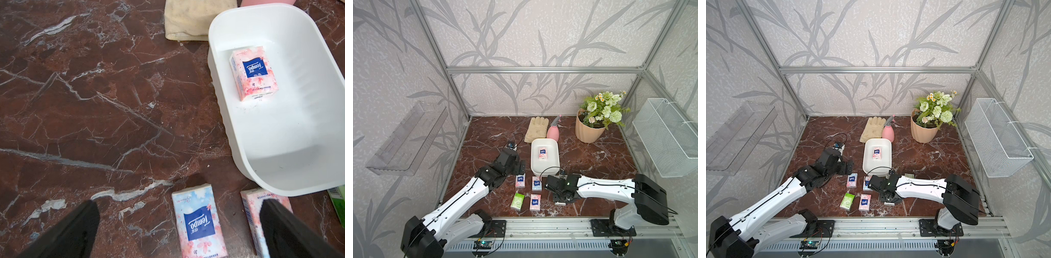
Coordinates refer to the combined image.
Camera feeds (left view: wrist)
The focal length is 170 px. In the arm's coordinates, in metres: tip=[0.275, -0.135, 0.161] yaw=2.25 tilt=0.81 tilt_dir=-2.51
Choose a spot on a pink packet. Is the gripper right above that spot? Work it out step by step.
Pink packet: pixel (197, 223)
Where the gripper would land: (172, 189)
Offset right in the image ≈ 0.029 m
Offset up in the image ≈ -0.032 m
Image right, in the arm's axes = (cos(yaw), sin(yaw)) = (cos(2.25), sin(2.25)) = (-0.628, 0.778)
Image up, in the arm's axes = (-sin(yaw), cos(yaw)) = (-0.778, -0.628)
Move = offset right × image right + offset up × image up = 0.029 × (-0.628, 0.778) + (-0.032) × (-0.778, -0.628) = (0.007, 0.043) m
Target = tip + move = (0.275, -0.135) + (0.007, 0.043) = (0.282, -0.092) m
Length of the move = √(0.007² + 0.043²) = 0.044 m
Lined up (within 0.02 m)? 0.044 ≥ 0.02, so no
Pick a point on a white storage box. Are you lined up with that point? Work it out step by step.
White storage box: pixel (292, 145)
Where the gripper would land: (172, 189)
Offset right in the image ≈ 0.183 m
Offset up in the image ≈ 0.059 m
Image right, in the arm's axes = (cos(yaw), sin(yaw)) = (cos(2.25), sin(2.25)) = (-0.628, 0.778)
Image up, in the arm's axes = (-sin(yaw), cos(yaw)) = (-0.778, -0.628)
Move = offset right × image right + offset up × image up = 0.183 × (-0.628, 0.778) + 0.059 × (-0.778, -0.628) = (-0.161, 0.105) m
Target = tip + move = (0.275, -0.135) + (-0.161, 0.105) = (0.114, -0.030) m
Length of the move = √((-0.161)² + 0.105²) = 0.192 m
Lined up (within 0.02 m)? 0.192 ≥ 0.02, so no
